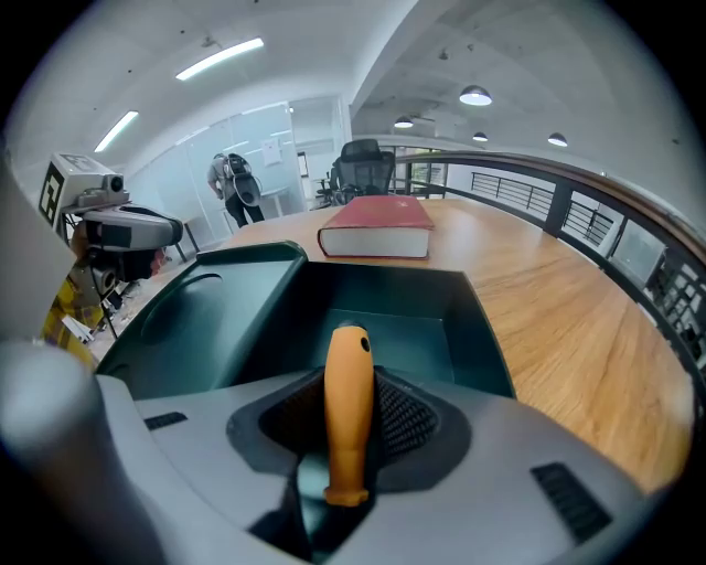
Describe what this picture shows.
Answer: A wide-angle view from a gripper shows an orange object between its jaws above an open dark green box on a wooden table, with a thick red book behind it and an office in the background.
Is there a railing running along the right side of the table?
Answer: Yes, a dark railing runs along the right side.
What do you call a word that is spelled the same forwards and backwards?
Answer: A palindrome
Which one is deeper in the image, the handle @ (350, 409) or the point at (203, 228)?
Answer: The point at (203, 228).
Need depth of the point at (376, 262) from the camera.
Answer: About 24.4 cm.
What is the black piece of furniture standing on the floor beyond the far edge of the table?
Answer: An office chair
